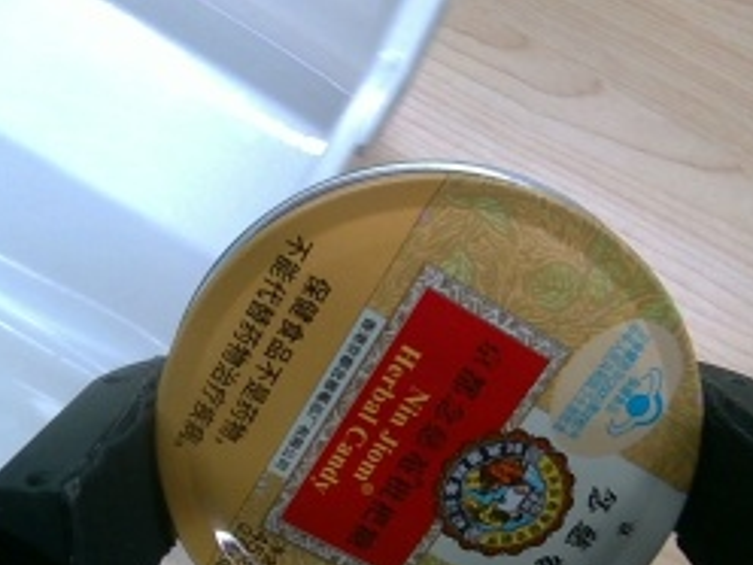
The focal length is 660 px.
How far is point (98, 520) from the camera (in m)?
0.067
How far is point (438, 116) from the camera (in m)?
0.256
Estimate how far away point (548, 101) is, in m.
0.256
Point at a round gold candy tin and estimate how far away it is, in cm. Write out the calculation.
Position in the image: (429, 441)
Edges: (159, 419), (699, 419)
Span in pixels = 699 − 159 = 540 px
Actual span ≈ 6.0 cm
Distance = focal length × actual span / span in pixels = 660 × 6.0 / 540 = 7.3 cm
